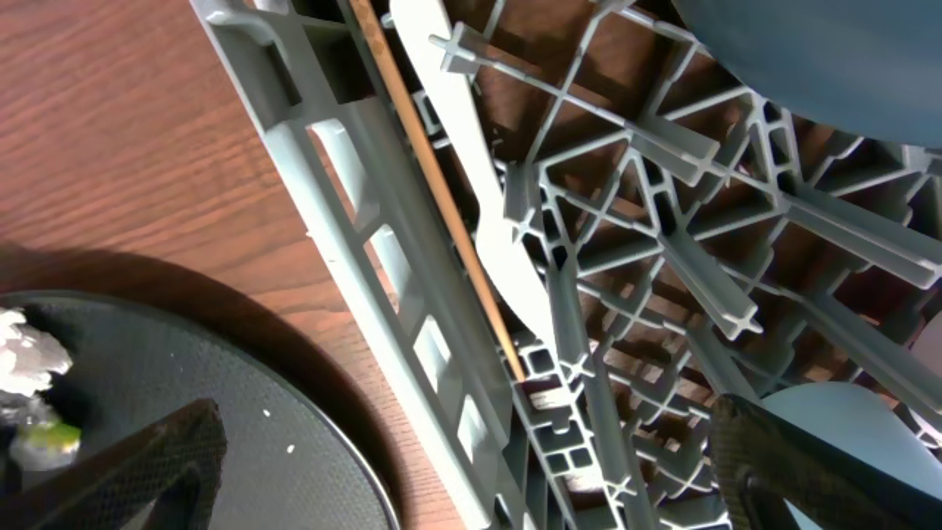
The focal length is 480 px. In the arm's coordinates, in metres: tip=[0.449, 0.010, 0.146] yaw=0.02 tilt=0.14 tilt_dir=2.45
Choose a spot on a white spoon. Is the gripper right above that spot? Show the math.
White spoon: pixel (504, 253)
Where the gripper would land: (497, 248)
Gap right in the image: about 0.003 m
Gap up in the image: about -0.003 m
Image right, in the arm's axes = (cos(yaw), sin(yaw)) = (cos(0.02), sin(0.02)) = (1.000, 0.020)
Image up, in the arm's axes = (-sin(yaw), cos(yaw)) = (-0.020, 1.000)
Move = gap right * image right + gap up * image up = 0.003 * (1.000, 0.020) + (-0.003) * (-0.020, 1.000) = (0.003, -0.003) m
New position = tip + move = (0.449, 0.010) + (0.003, -0.003) = (0.452, 0.007) m
Length of the move = sqrt(0.003^2 + (-0.003)^2) = 0.004 m
Lined up (within 0.02 m)? 0.004 < 0.02, so yes
